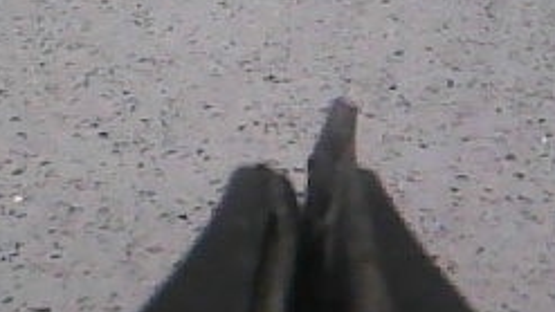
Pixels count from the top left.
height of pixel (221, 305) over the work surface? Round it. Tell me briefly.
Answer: Its height is 9 cm.
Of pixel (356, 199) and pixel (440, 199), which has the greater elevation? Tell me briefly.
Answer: It's pixel (356, 199).
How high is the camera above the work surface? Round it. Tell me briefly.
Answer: The camera is at 15 cm.
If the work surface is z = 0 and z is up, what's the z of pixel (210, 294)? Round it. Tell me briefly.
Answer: It's 9 cm up.
